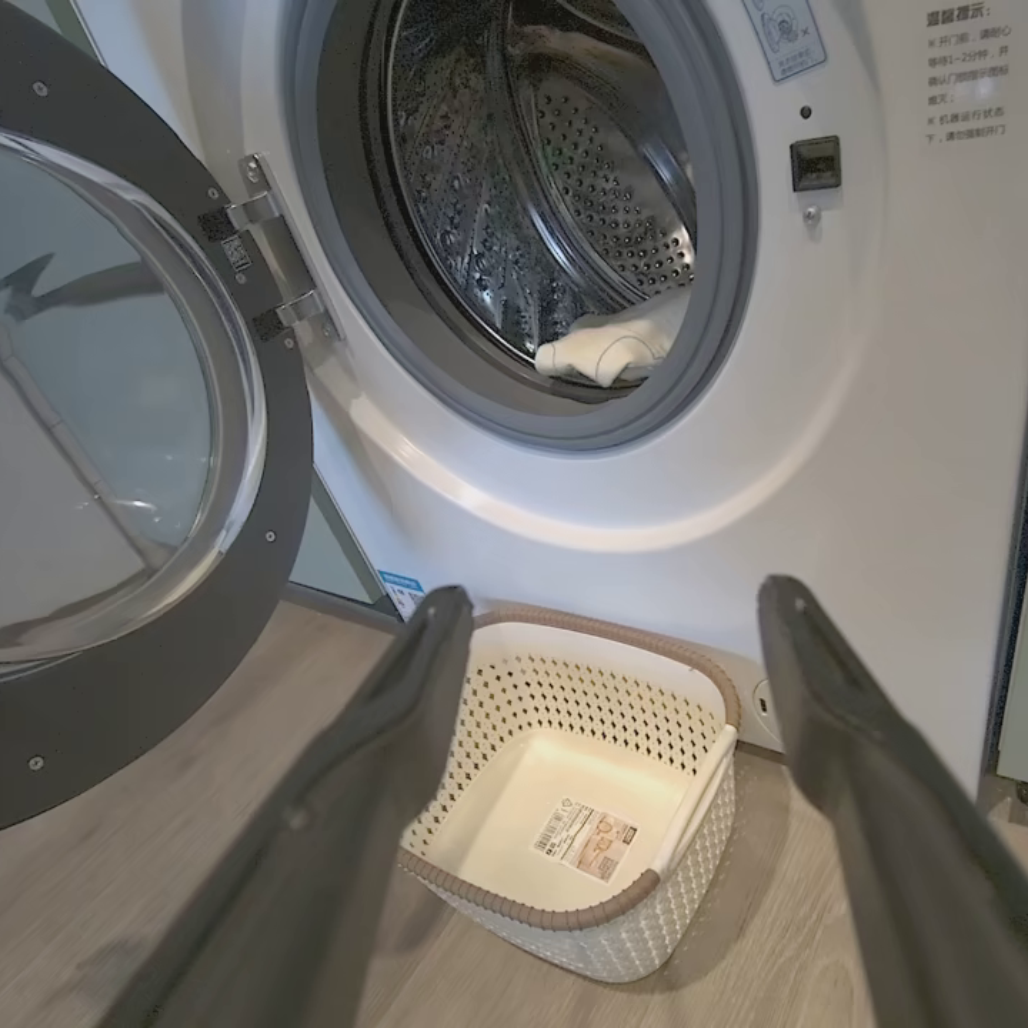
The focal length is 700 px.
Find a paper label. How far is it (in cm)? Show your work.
Pixel: (584, 840)
Edges: (548, 819), (622, 856)
Apparent size = √((622 - 548)² + (856 - 819)²) = 83 px
Real size ≈ 7.1 cm
Depth = focal length · real size / apparent size = 700 · 7.1 / 83 = 59.9 cm
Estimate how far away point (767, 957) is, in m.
0.464
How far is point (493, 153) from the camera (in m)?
0.629
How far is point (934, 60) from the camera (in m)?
0.243
